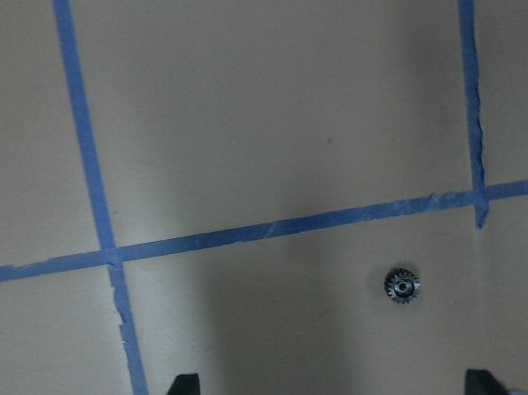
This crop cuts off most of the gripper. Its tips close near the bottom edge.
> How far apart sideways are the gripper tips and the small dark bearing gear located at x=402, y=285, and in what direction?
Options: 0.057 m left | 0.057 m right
0.057 m right
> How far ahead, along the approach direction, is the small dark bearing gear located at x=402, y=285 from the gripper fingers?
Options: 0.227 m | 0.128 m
0.128 m
